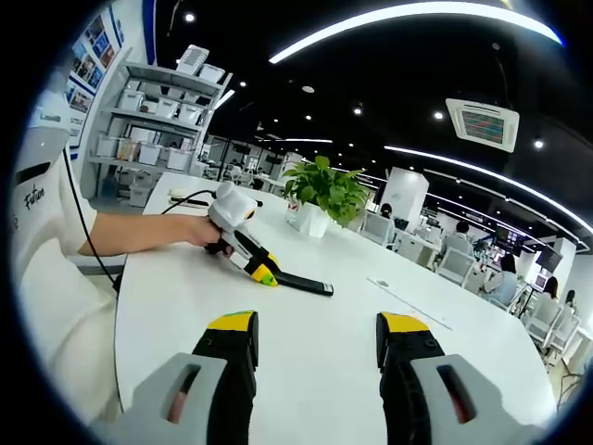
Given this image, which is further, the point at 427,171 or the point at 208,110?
the point at 427,171

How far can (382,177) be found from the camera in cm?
506.0

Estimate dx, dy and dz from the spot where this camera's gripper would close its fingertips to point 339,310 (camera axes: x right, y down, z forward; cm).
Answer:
(3.9, 9.7, 21.1)

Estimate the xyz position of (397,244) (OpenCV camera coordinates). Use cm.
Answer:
(153.4, 29.5, 327.0)

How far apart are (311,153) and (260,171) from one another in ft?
4.985

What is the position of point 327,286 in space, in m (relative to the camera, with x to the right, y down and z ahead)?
(0.031, 0.119, 0.389)

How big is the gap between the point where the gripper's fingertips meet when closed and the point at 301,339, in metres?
0.144

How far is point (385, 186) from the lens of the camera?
197.25 inches

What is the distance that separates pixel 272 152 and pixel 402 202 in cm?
387.3

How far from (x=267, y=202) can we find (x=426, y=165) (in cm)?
488.8

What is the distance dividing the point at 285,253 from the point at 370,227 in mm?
2552

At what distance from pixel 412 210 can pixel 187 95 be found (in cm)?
562.8

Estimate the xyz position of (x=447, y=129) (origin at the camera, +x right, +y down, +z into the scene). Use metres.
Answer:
(2.372, -1.737, 2.514)

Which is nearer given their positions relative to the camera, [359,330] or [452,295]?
[359,330]

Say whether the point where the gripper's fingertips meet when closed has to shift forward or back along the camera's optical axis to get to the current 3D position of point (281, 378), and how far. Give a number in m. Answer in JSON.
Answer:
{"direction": "forward", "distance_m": 0.031}

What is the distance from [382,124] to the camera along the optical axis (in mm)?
3542

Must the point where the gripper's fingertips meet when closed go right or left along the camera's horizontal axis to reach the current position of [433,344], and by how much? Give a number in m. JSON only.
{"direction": "right", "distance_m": 0.044}

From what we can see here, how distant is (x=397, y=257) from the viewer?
1.001 metres

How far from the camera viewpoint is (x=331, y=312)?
0.321 m

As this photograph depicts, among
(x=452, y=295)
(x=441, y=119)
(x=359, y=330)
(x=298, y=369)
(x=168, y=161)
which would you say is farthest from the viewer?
(x=441, y=119)

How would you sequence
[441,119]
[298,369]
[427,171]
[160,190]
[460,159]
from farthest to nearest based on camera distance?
[427,171], [460,159], [441,119], [160,190], [298,369]

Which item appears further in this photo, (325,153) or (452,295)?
(325,153)

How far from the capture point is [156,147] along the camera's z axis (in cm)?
154.7

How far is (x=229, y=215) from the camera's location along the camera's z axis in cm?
30.8

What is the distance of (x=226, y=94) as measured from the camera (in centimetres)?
363.8

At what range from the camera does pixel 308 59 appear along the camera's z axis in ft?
7.185

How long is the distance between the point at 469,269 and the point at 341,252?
224.1cm
